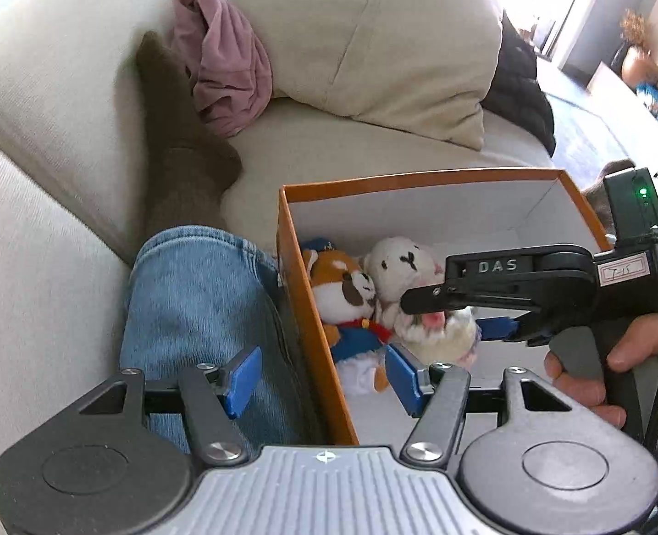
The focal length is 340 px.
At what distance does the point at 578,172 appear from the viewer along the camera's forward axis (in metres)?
1.258

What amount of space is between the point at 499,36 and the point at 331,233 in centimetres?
48.4

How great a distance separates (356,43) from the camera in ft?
1.270

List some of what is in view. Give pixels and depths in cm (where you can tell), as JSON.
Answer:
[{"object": "crochet rabbit", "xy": [408, 266], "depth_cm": 26.5}, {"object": "bear", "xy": [346, 303], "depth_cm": 24.9}, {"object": "orange box", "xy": [305, 331]}, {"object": "pink cloth", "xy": [227, 83], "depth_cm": 35.6}]

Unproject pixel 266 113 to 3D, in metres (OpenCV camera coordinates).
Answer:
(-0.084, -0.208, 0.427)

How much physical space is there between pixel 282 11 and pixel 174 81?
184 mm

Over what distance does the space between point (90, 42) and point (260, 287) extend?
0.308m

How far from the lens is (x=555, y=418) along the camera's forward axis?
0.063 meters

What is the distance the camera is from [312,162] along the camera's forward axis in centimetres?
39.7

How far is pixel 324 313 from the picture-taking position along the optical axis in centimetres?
24.5

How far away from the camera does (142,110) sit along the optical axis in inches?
12.27

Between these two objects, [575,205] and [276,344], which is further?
[575,205]

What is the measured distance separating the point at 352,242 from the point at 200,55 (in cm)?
29.7

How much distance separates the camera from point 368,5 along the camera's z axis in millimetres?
375

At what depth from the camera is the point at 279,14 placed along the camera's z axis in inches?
14.54

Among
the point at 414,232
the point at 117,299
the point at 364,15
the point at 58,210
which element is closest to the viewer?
the point at 58,210

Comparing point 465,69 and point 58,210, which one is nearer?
point 58,210

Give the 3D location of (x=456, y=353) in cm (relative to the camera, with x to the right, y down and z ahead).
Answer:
(9.4, 6.2, 23.6)
